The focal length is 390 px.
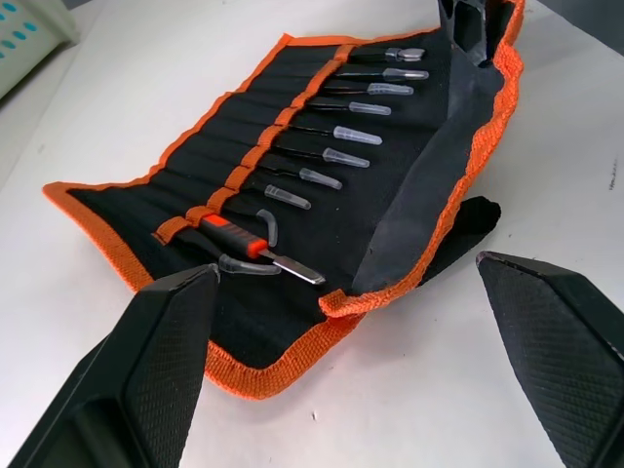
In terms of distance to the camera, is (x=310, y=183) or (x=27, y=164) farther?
(x=27, y=164)

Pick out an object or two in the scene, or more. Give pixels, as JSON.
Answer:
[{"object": "black strap", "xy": [469, 219]}]

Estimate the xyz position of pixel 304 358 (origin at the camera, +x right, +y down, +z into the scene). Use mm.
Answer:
(-2, 43, 131)

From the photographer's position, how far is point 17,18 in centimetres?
38.9

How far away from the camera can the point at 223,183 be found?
205 mm

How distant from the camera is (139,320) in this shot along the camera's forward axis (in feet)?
0.220

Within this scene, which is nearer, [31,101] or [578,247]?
[578,247]

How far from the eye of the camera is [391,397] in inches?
4.77

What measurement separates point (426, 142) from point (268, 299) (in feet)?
0.335

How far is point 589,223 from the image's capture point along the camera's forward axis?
0.423 feet

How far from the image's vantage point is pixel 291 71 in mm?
256

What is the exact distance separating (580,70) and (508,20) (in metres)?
0.046

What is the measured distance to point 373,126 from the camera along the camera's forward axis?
7.83 inches

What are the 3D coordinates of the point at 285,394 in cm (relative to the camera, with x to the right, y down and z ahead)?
(-0.9, 5.5, 13.1)

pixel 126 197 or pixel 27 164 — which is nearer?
pixel 126 197

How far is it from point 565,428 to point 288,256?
0.111 m

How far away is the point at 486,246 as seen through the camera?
0.443ft

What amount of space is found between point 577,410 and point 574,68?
0.166m
